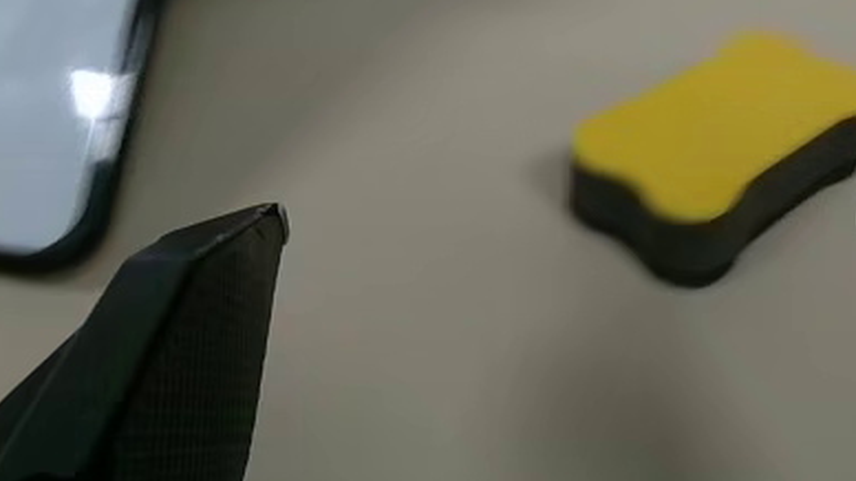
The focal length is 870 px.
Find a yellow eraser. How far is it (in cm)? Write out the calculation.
Position in the image: (702, 159)
Edge pixels: (672, 79), (780, 215)
Apparent size = sqrt((780 - 672)**2 + (215 - 79)**2) = 174 px
Actual size ~ 3.7 cm
Depth = focal length * actual size / apparent size = 870 * 3.7 / 174 = 18.5 cm
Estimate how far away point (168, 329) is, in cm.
7.0
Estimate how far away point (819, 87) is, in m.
0.185
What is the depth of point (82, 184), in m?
0.161
